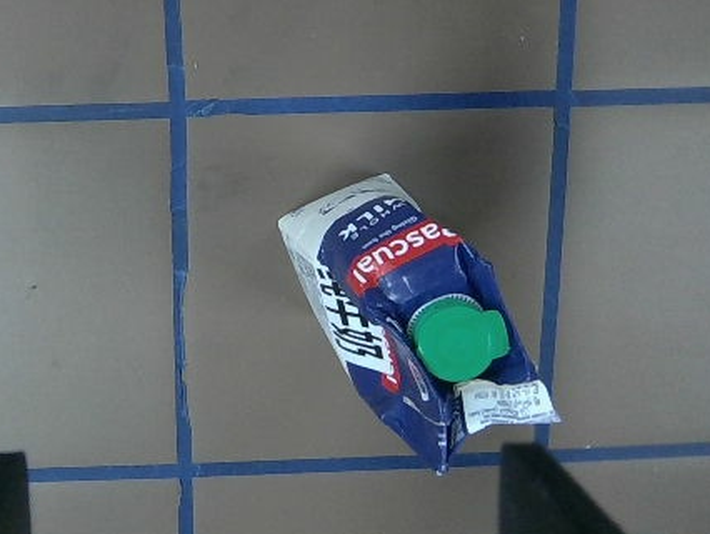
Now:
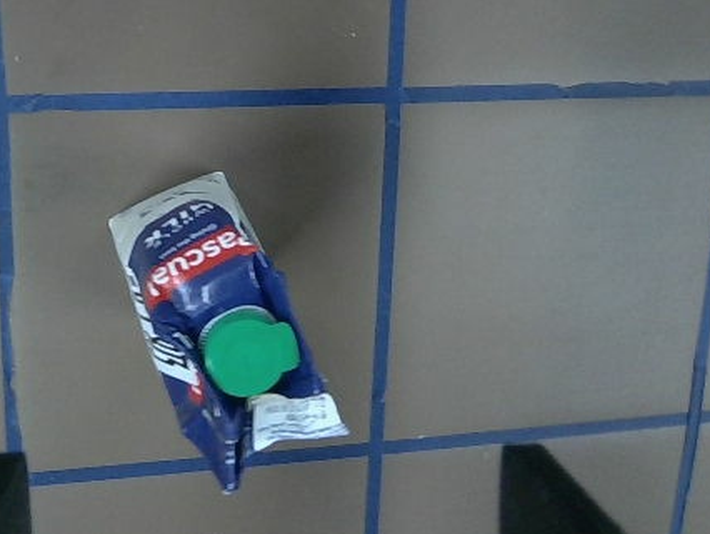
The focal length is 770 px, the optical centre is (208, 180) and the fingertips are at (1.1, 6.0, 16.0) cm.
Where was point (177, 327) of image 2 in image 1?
[388, 313]
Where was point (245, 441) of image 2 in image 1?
[456, 424]
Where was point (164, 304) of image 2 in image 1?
[373, 291]
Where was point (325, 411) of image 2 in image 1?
[538, 397]
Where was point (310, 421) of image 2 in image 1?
[523, 407]
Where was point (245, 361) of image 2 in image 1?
[457, 347]
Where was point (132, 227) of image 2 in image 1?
[315, 223]
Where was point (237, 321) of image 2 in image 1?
[446, 308]
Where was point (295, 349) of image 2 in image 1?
[506, 336]
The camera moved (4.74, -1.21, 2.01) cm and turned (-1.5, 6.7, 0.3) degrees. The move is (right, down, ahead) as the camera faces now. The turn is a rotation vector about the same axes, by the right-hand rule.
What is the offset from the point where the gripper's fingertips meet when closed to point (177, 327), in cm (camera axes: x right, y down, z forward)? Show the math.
In image 1: (388, 313)
Lens distortion: small
Corrected for the turn = (388, 313) rotated by (1.5, -6.7, -0.3) degrees = (295, 289)
Shift in x = 295 - 177 = 118 px
Pixels from centre = 295 - 208 = 87 px
Depth = (focal length × move right - pixels from centre × move ahead) / shift = (770 × 4.74 - 87 × 2.01) / 118 = (3649.8 - 174.87) / 118 = 3474.93 / 118 = 29.4 cm
Right of the camera = (x - centre x) × depth / focal length = (177 - 208) × 29.4 / 770 = -1.2 cm
Down from the camera = (y - centre y) × depth / focal length = (327 - 180) × 29.4 / 770 = 5.6 cm
From the fingertips = (right, down, depth) - fingertips = (-1.2, 5.6, 29.4) - (1.1, 6.0, 16.0) = (-2.3, -0.4, 13.4) cm
Would closing now pinch that exact spot? no
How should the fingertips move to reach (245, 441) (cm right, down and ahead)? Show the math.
In image 1: (456, 424)
Lens distortion: small
Corrected for the turn = (456, 424) rotated by (1.5, -6.7, -0.3) degrees = (359, 394)
Shift in x = 359 - 245 = 114 px
Pixels from centre = 359 - 208 = 151 px
Depth = (focal length × move right - pixels from centre × move ahead) / shift = (770 × 4.74 - 151 × 2.01) / 114 = (3649.8 - 303.51) / 114 = 3346.29 / 114 = 29.4 cm
Right of the camera = (x - centre x) × depth / focal length = (245 - 208) × 29.4 / 770 = 1.4 cm
Down from the camera = (y - centre y) × depth / focal length = (441 - 180) × 29.4 / 770 = 10.0 cm
From the fingertips = (right, down, depth) - fingertips = (1.4, 10.0, 29.4) - (1.1, 6.0, 16.0) = (0.3, 4.0, 13.4) cm
Would closing now pinch that exact spot? no
